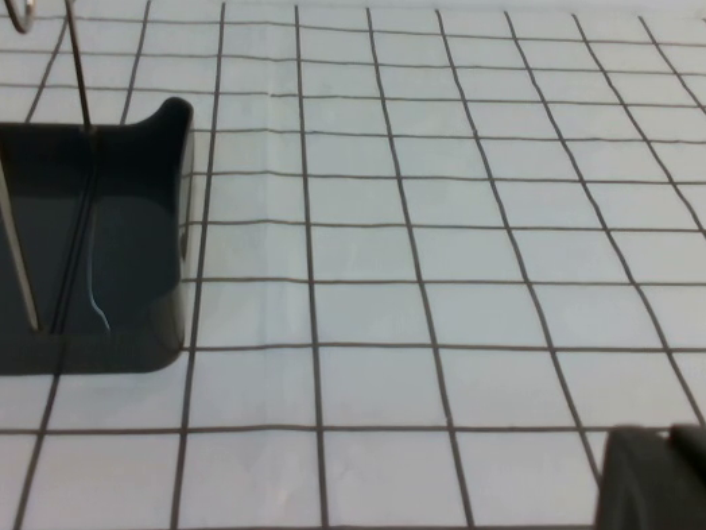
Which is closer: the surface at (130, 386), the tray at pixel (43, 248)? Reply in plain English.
Out of the surface at (130, 386) and the tray at pixel (43, 248), closest to the camera is the surface at (130, 386).
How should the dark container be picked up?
Grip its rim and keep it level.
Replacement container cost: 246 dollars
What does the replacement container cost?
246 dollars
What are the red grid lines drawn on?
The lines are dark, not red; they're on a white surface.
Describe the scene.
A white surface marked with a grid of dark lines fills most of the view. A dark, open container with thin metal rods in or above it sits at the left edge. A blurry dark shape shows in the bottom right corner.
